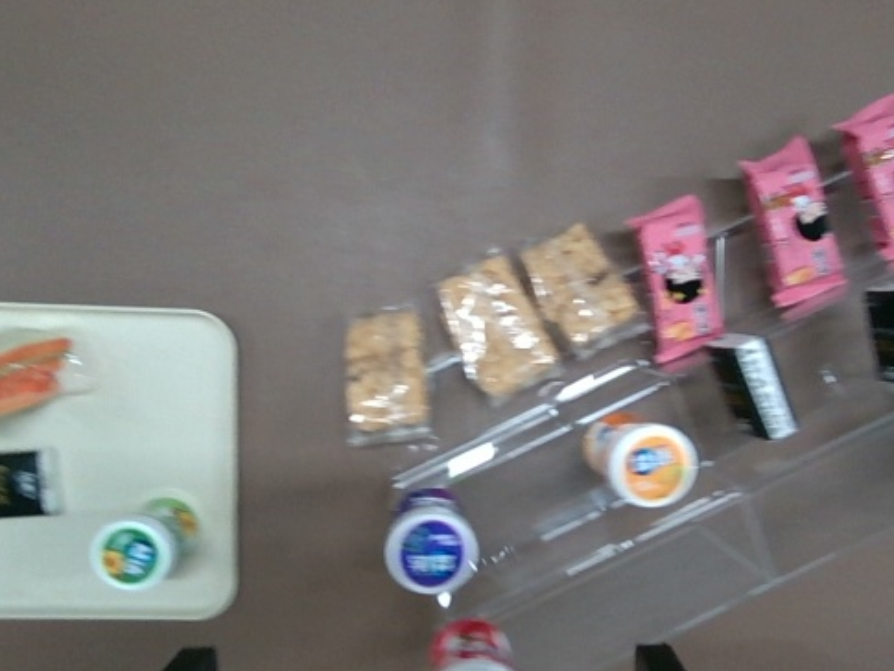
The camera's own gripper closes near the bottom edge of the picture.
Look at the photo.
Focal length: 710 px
Are my fingertips within 190mm of the lid at (133, 550)?

no

